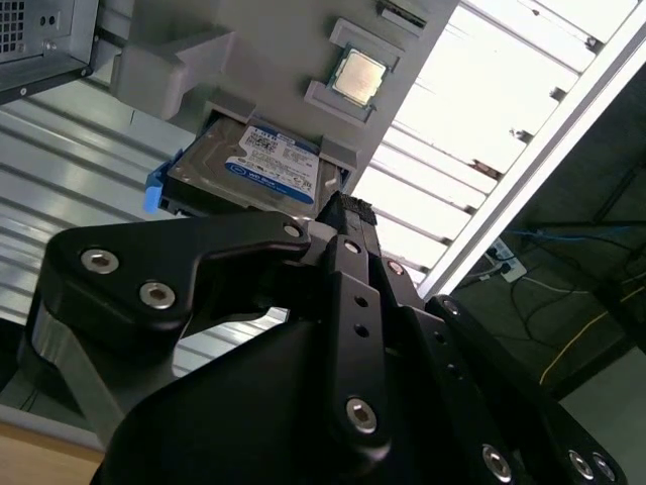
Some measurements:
Query: Would cropping away the left half of this picture keep the power strip in view?
Result: yes
Query: Someone behind the camera has a finger on the processor chip @ (357, 78). Should I tell them to slide it right or left to reach the power strip?
Result: right
Query: Treating the image as a 2D array with row 0 at the bottom, is the power strip in a higher-numbered row than the processor chip @ (357, 78)?
Result: no
Query: With a depth crop keeping only points closer than some threshold, which of the processor chip @ (357, 78) or the power strip could be kept while the other is removed?
Result: the processor chip
Query: If a grayscale depth render shows close things white and distant things black, which would be whiter, the processor chip @ (357, 78) or the power strip?
Result: the processor chip
